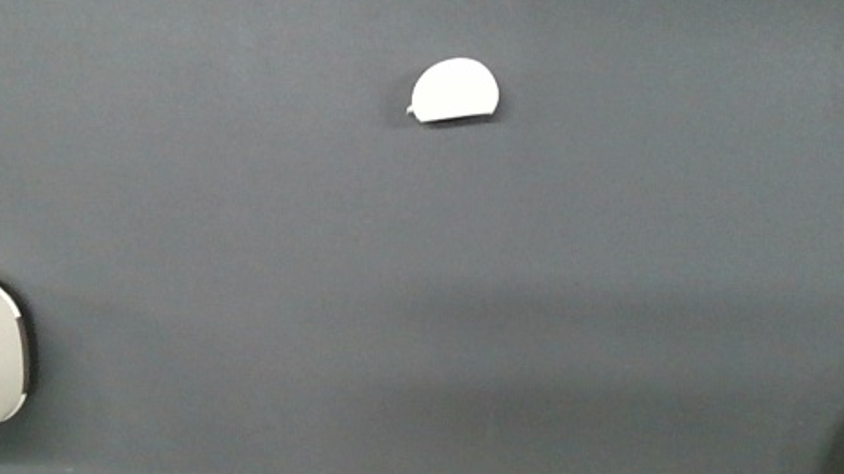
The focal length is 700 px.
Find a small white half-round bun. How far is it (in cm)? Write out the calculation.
Position in the image: (456, 89)
Opposite edges: (412, 94), (496, 83)
Apparent span = √((496 - 412)² + (94 - 83)²) = 85 px
Real span ≈ 6.3 cm
Distance = focal length × real span / apparent span = 700 × 6.3 / 85 = 51.9 cm
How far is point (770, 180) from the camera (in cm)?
54.2
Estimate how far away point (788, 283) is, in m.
0.561
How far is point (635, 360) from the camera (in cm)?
58.5
